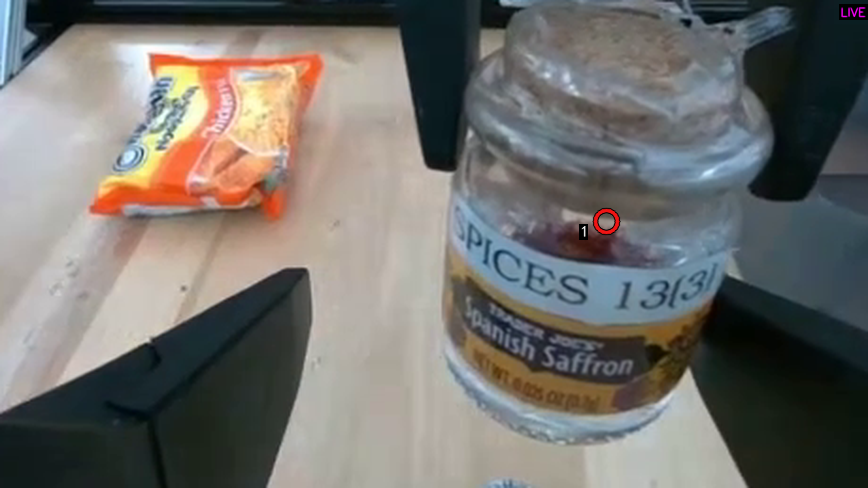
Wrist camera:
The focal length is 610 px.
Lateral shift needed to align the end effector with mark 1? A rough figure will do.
right: 10 millimeters
